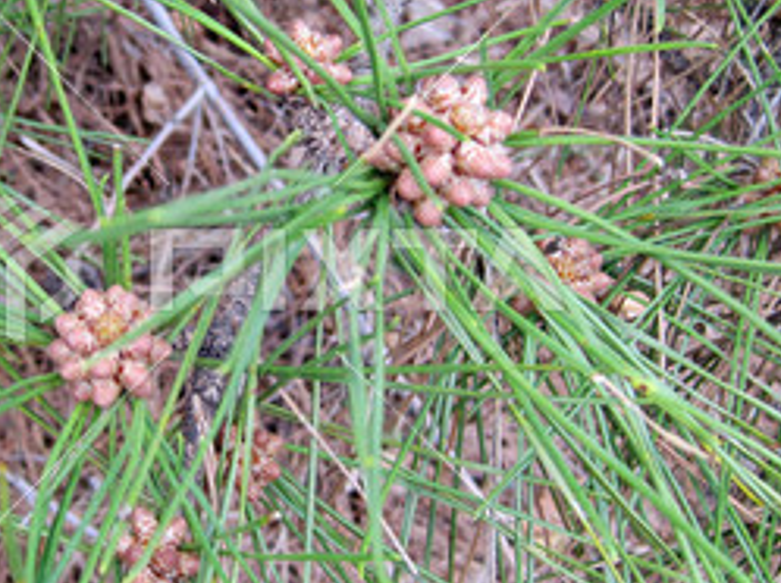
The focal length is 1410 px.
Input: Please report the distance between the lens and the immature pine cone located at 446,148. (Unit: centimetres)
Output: That's 34.6 centimetres.
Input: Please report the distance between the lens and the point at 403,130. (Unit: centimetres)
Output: That's 34.8 centimetres.
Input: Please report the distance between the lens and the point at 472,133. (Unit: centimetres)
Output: That's 34.7 centimetres.
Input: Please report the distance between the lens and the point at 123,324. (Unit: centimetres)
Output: That's 36.9 centimetres.
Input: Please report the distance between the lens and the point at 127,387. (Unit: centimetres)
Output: That's 37.2 centimetres.
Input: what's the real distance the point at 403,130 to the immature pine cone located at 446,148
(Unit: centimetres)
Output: Around 1.2 centimetres, point to point.
